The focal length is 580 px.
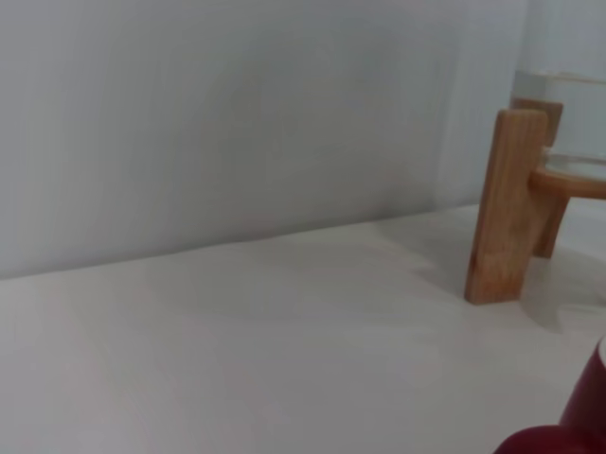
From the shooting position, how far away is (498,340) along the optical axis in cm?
38.0

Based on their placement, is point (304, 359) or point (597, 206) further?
point (597, 206)

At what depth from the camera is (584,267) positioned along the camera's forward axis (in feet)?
1.71

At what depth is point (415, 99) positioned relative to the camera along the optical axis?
0.59 meters

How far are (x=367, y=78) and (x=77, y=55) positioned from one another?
265 millimetres

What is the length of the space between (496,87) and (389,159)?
0.540 feet

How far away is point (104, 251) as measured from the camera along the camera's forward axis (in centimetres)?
46.4

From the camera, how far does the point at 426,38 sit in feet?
1.88

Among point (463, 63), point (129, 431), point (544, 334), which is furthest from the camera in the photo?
point (463, 63)

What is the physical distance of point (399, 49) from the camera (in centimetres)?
55.9

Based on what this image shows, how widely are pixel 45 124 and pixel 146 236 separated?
11.8 centimetres

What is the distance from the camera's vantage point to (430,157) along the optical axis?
63.5 centimetres

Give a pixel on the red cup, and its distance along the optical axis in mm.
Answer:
(568, 427), 208 mm

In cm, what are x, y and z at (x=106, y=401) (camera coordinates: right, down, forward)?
(-9.5, 8.6, 29.2)

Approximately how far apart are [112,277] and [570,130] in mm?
340

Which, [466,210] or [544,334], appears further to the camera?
[466,210]

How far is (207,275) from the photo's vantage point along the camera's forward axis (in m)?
0.44

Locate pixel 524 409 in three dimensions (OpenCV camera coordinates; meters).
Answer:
(0.121, 0.096, 0.310)
